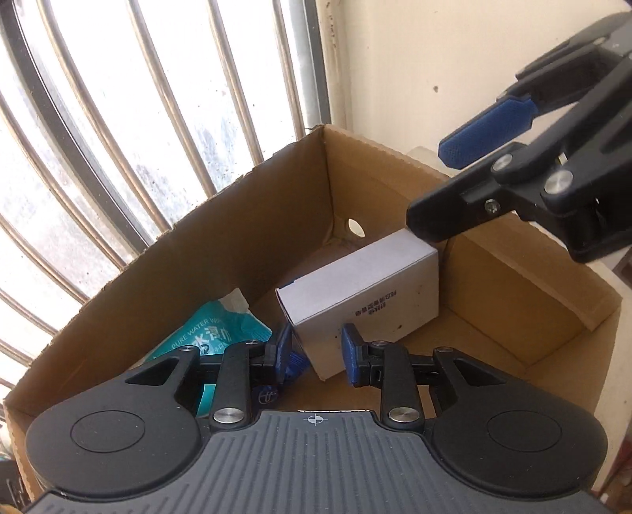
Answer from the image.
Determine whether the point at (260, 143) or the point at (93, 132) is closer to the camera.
The point at (93, 132).
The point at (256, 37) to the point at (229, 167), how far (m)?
~0.311 m.
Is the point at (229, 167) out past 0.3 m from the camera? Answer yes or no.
Yes.
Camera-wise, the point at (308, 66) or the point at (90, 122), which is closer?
The point at (90, 122).
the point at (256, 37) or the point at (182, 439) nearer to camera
The point at (182, 439).
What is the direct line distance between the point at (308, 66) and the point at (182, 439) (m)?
~0.769 m.
